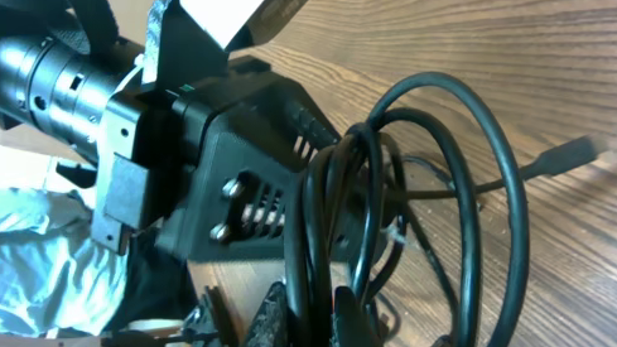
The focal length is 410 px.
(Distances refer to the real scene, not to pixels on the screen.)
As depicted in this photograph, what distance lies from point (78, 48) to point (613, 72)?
275mm

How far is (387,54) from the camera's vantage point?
400 mm

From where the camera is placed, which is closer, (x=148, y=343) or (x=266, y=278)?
(x=148, y=343)

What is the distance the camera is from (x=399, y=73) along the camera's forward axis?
0.380 m

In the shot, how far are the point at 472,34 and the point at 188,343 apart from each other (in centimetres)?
49.1

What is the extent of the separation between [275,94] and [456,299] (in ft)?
0.644

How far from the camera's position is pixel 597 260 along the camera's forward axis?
21.3cm

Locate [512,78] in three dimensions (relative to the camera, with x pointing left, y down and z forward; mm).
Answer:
(-144, -66, 278)

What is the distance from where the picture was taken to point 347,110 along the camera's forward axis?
1.439 feet

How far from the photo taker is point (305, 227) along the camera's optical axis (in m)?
0.092

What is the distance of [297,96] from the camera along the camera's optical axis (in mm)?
183

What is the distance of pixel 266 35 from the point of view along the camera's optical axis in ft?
0.548

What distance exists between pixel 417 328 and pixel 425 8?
10.93 inches

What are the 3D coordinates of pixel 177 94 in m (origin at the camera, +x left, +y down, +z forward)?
(0.047, -0.029, 0.148)

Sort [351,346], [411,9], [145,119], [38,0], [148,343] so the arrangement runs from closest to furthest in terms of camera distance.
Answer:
1. [351,346]
2. [145,119]
3. [38,0]
4. [411,9]
5. [148,343]

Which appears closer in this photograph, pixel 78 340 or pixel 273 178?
pixel 273 178

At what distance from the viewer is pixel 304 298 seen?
8.2cm

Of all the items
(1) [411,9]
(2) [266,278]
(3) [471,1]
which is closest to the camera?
(3) [471,1]

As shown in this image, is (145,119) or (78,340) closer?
(145,119)

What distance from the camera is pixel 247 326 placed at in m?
0.513

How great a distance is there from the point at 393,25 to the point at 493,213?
22.4cm

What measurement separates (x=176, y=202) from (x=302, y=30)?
18.44 inches

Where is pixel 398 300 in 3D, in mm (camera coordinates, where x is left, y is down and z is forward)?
(-71, 100, 324)
